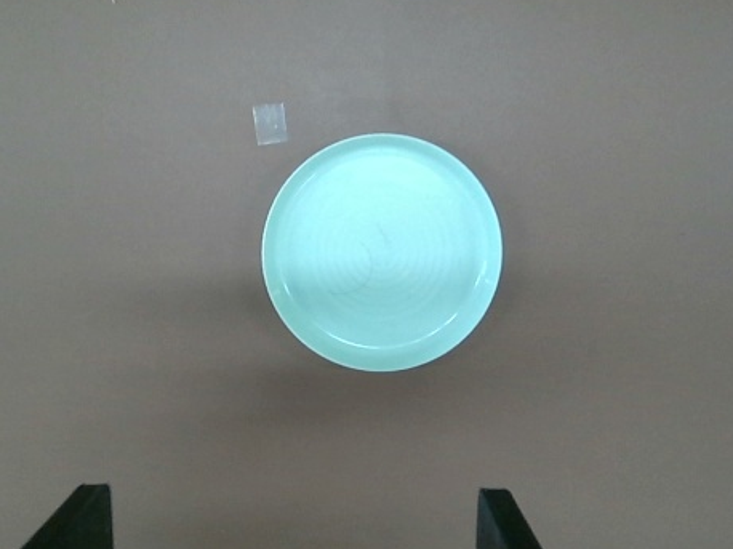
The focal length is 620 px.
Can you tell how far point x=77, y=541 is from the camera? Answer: 128 millimeters
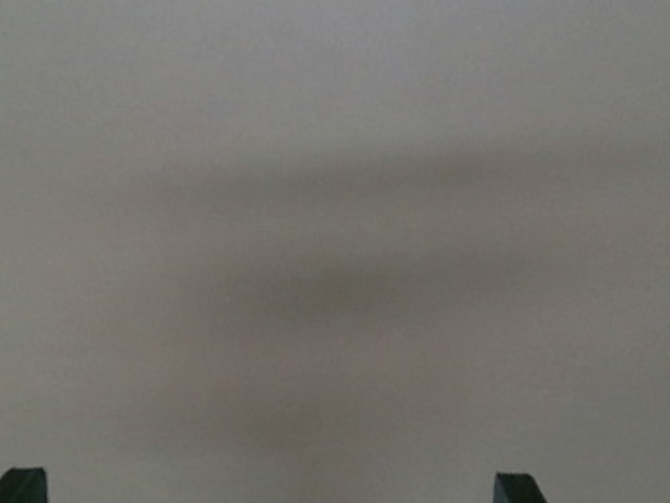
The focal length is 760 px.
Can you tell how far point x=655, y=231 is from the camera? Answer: 588 millimeters
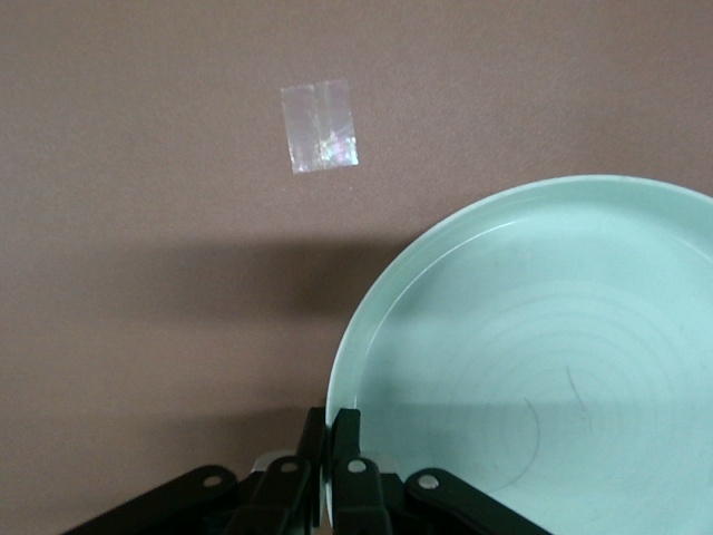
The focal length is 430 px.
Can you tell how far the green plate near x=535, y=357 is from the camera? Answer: 157 millimeters
